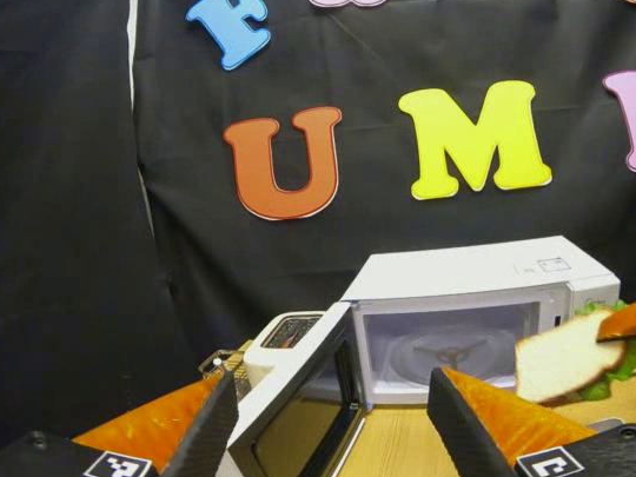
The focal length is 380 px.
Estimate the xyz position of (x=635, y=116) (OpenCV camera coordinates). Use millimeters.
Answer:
(777, -327, 631)

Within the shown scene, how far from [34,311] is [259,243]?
594 mm

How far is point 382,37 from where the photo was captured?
0.802m

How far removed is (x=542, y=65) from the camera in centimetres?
71.0

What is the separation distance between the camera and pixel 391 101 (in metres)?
0.830

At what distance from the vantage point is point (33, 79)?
0.627 metres

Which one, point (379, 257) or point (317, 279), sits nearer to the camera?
point (379, 257)

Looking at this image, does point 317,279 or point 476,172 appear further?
point 317,279

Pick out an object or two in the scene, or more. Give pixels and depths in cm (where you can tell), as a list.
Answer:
- microwave (468, 310)
- sandwich (568, 358)
- open door (296, 423): 35.0 cm

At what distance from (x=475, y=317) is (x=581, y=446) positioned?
63.3cm

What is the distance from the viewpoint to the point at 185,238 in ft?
3.133

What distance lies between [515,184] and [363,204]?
0.368m

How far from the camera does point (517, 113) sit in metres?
0.756

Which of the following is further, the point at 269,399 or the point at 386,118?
the point at 386,118

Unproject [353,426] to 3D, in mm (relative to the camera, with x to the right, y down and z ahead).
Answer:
(50, 329, 510)

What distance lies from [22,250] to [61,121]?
13.77 inches

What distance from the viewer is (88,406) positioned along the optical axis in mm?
731

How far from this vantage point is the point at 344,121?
861 millimetres
